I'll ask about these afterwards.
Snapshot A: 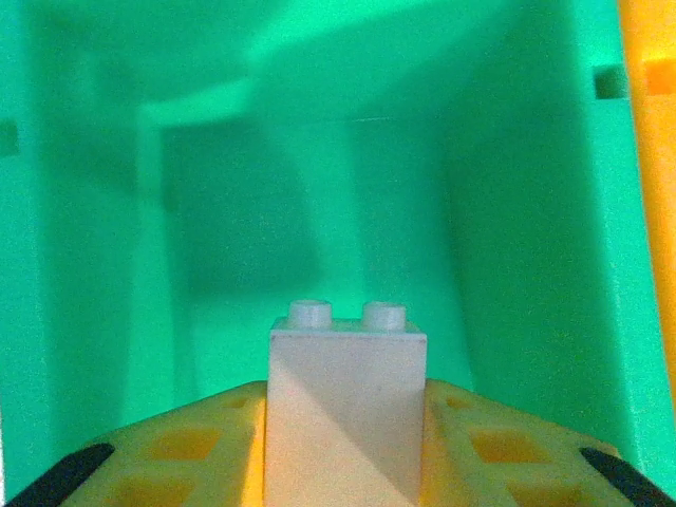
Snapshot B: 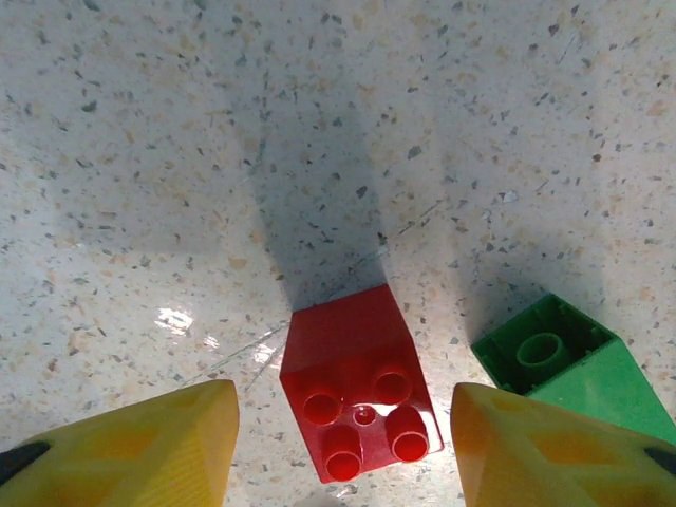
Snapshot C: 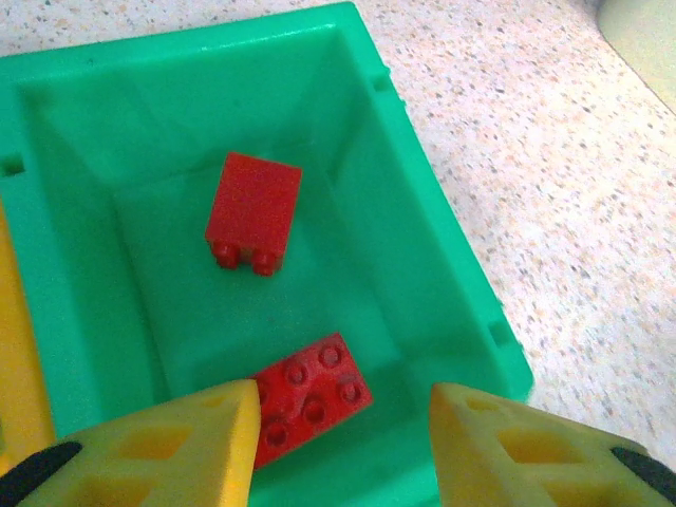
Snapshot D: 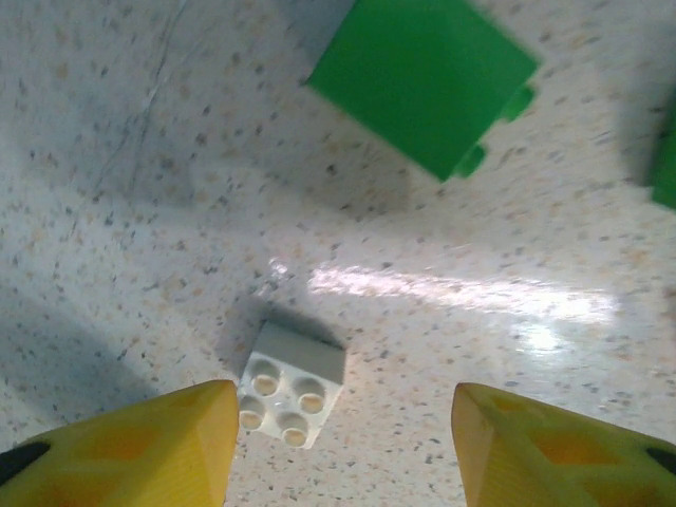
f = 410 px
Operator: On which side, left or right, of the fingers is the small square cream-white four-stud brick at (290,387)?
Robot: left
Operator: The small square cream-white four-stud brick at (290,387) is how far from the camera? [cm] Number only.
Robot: 13.5
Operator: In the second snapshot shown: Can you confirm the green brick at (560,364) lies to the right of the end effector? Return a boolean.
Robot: true
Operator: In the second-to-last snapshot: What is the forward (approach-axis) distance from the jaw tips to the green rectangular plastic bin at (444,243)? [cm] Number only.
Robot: 4.9
